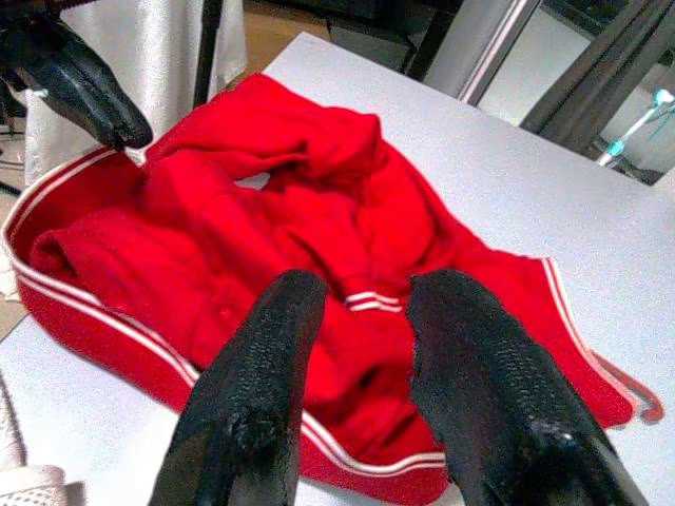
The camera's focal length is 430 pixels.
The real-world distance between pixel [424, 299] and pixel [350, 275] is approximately 5.7 in.
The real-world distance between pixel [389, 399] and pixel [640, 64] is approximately 58.6 in.
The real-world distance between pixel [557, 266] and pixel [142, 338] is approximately 15.8 in.
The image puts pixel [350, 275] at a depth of 9.5 in.
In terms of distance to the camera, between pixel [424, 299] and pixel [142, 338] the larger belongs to pixel [142, 338].
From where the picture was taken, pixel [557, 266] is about 17.2 in away.
